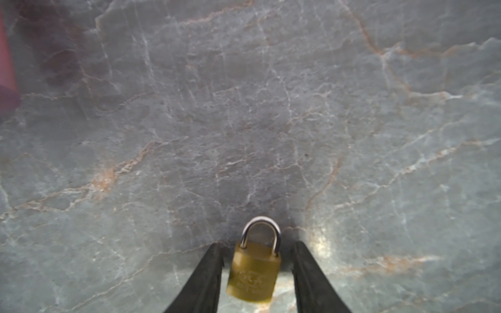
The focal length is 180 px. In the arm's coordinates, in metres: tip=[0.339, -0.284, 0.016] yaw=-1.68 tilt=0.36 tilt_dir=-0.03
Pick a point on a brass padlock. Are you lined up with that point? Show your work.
Brass padlock: pixel (255, 268)
Going straight down, the gripper lands at: (252, 255)
Error right in the picture: about 0.002 m
Error up in the picture: about -0.002 m
Picture right, in the arm's axes = (cos(yaw), sin(yaw)) = (cos(-1.68), sin(-1.68)) = (-0.109, -0.994)
Picture up, in the arm's axes = (-sin(yaw), cos(yaw)) = (0.994, -0.109)
Move = error right * picture right + error up * picture up = 0.002 * (-0.109, -0.994) + (-0.002) * (0.994, -0.109) = (-0.002, -0.002) m
Goal = tip + move = (0.339, -0.284) + (-0.002, -0.002) = (0.337, -0.286) m
Distance to move = sqrt((-0.002)^2 + (-0.002)^2) = 0.003 m
Lined up (within 0.02 m)? 0.003 < 0.02, so yes
